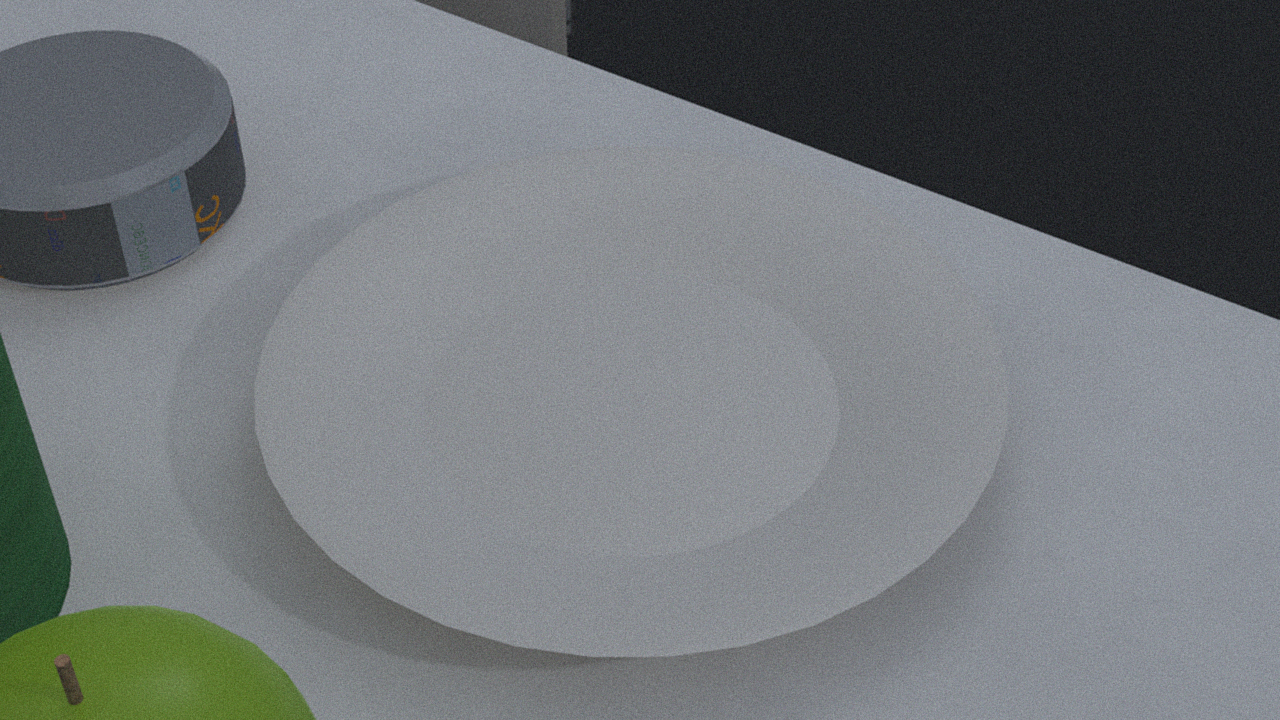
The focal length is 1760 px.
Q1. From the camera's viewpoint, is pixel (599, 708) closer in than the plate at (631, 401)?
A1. Yes.

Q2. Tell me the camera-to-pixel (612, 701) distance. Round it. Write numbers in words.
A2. Fifteen inches.

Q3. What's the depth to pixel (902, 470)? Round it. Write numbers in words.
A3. Sixteen inches.

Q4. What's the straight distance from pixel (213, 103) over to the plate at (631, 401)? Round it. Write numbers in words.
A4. Six inches.

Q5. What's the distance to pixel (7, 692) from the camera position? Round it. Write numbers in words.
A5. Twelve inches.

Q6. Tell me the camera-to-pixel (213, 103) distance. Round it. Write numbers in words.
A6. Nineteen inches.

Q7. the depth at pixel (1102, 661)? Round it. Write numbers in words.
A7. Fifteen inches.

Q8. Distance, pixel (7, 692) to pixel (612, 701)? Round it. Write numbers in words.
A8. Five inches.

